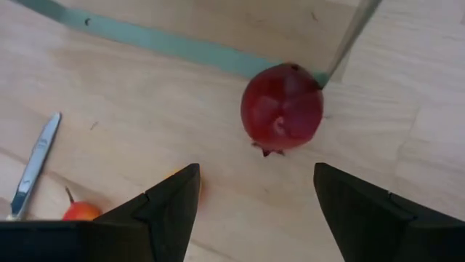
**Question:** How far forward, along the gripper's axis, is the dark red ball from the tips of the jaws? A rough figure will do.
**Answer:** Roughly 19 millimeters.

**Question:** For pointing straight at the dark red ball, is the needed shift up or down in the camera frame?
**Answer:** In the picture, up.

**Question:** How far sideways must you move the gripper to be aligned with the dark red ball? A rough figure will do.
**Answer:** Looks like 14 millimeters to the right.

